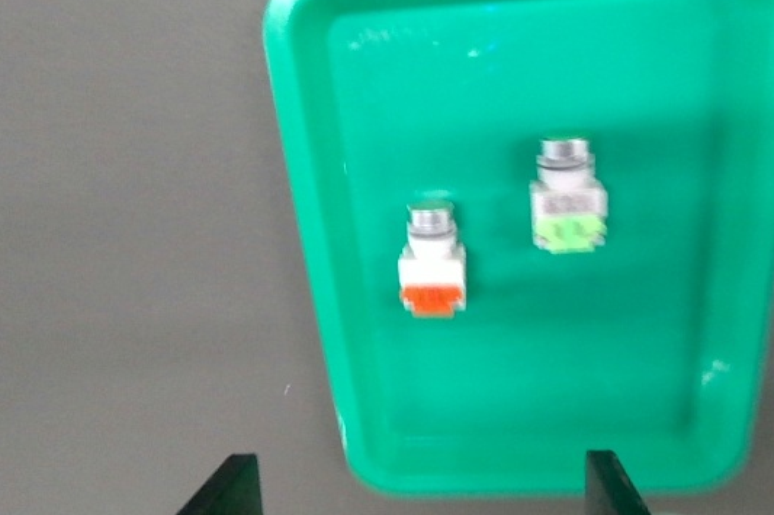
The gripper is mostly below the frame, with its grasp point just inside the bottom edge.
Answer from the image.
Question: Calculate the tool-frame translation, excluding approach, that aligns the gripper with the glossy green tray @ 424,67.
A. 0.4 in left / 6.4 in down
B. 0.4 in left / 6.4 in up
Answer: B.

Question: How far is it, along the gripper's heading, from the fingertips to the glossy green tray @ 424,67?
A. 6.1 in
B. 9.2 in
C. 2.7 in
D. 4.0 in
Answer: A.

